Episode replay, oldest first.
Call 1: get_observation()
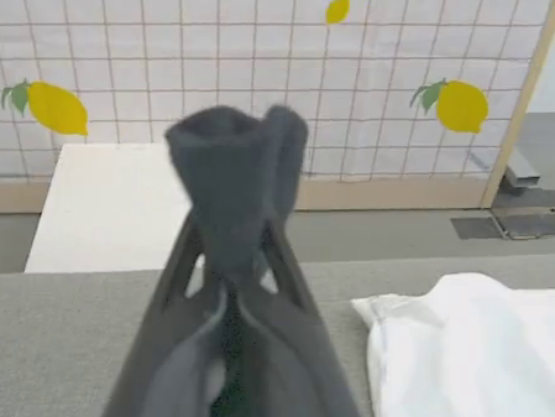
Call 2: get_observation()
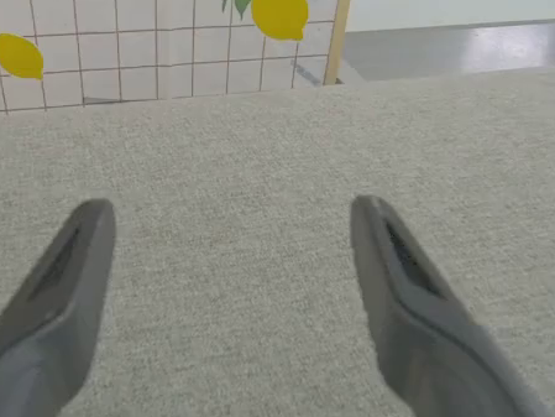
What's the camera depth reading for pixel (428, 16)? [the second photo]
110.7 cm.

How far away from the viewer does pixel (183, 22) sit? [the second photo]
76.6 cm.

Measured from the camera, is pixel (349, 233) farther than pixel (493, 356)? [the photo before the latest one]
Yes.

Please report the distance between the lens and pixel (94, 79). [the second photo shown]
77.4 cm.

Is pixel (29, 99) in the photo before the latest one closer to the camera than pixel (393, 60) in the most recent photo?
Yes.

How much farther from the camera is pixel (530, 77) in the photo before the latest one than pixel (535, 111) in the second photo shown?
61.3 cm.

